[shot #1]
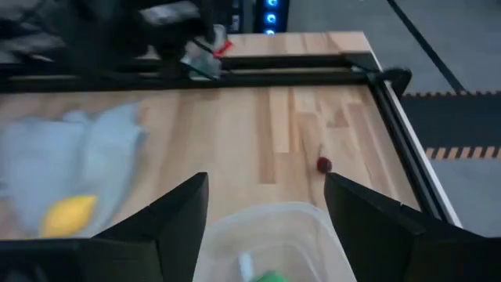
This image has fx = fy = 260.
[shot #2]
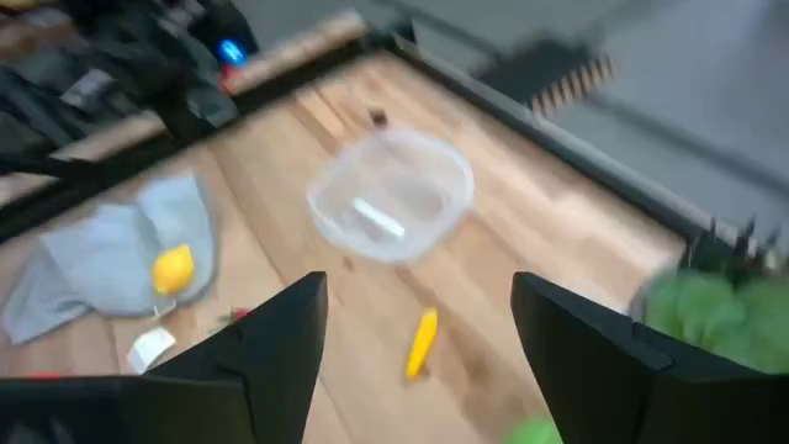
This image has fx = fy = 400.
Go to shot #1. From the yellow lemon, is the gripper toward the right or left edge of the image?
right
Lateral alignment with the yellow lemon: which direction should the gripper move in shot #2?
left
